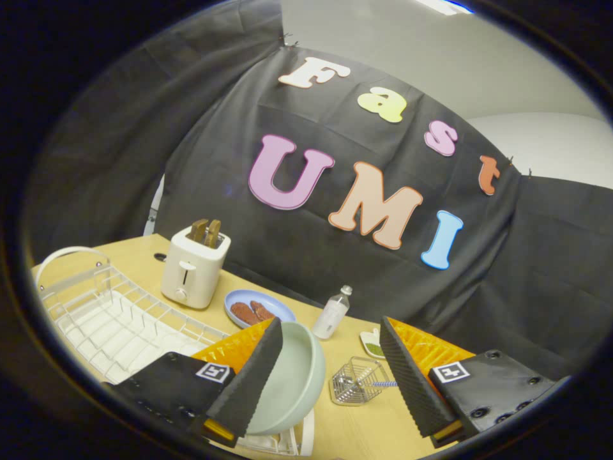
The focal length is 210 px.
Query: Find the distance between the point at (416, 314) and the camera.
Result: 85 cm
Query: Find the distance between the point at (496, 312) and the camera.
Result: 67 cm
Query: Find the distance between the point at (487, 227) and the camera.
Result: 87 cm
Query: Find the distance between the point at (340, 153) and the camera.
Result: 85 cm
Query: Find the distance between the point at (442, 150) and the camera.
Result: 88 cm
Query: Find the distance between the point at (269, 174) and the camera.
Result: 84 cm
